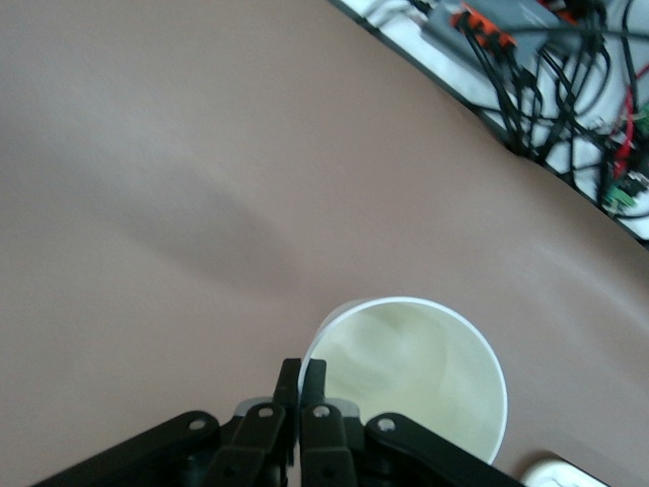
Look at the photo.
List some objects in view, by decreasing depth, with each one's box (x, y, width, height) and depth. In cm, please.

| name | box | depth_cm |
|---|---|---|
| black cable | [621, 0, 17, 114] | 37.7 |
| black cable | [576, 46, 35, 72] | 37.2 |
| black cable | [525, 57, 20, 102] | 36.8 |
| black cable | [461, 98, 141, 38] | 36.6 |
| black cable | [457, 16, 65, 138] | 35.6 |
| black cable | [502, 24, 147, 17] | 34.6 |
| black cable | [487, 33, 42, 122] | 33.3 |

